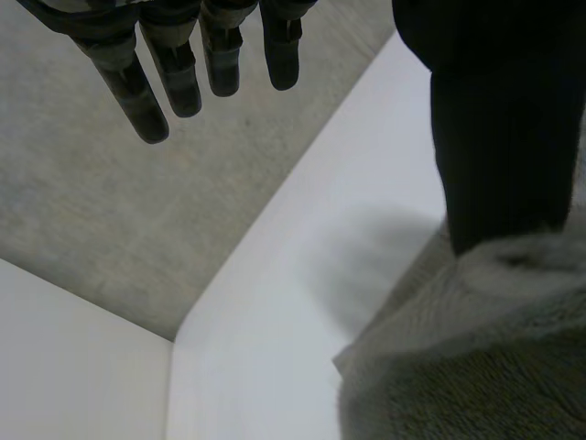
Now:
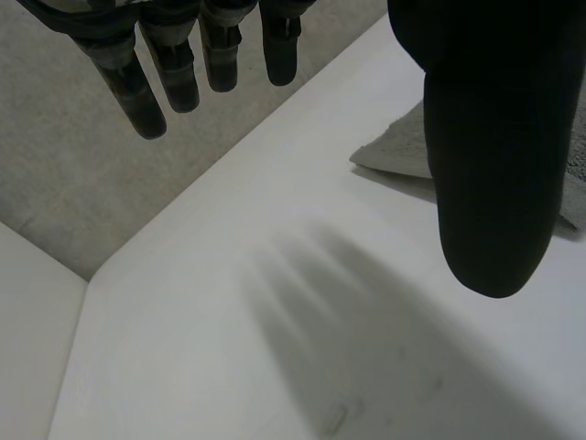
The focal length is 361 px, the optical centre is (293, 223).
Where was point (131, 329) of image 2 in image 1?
[230, 419]
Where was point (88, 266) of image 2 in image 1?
[169, 324]
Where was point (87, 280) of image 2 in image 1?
[172, 340]
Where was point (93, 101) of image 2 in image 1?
[140, 140]
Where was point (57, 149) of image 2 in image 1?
[113, 203]
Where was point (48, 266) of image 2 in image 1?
[127, 333]
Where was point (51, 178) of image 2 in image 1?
[114, 235]
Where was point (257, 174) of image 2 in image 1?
[346, 182]
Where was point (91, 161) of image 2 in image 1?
[150, 208]
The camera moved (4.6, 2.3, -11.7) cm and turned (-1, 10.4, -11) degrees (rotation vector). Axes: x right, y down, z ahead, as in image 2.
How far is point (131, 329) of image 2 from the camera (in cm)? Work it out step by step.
Same point in image 1: (230, 419)
Lens distortion: small
Without the rotation = (230, 419) rotated by (1, -10.4, 11) degrees = (122, 400)
Parallax in y = 400 - 329 = 71 px
Pixels from centre = 400 - 223 = 177 px
Depth = (focal length × move down - pixels from centre × move ahead) / parallax = (361 × 2.3 - 177 × (-11.7)) / 71 = (830.3 - (-2070.9)) / 71 = 2901.2 / 71 = 40.9 cm
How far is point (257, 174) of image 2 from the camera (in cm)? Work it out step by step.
Same point in image 1: (346, 182)
Lens distortion: small
Without the rotation = (346, 182) rotated by (1, -10.4, 11) degrees = (288, 181)
Parallax in x = 288 - 257 = 31 px
Pixels from centre = 288 - 293 = -5 px
Depth = (focal length × move right - pixels from centre × move ahead) / parallax = (361 × 4.6 - (-5) × (-11.7)) / 31 = (1660.6 - 58.5) / 31 = 1602.1 / 31 = 51.7 cm
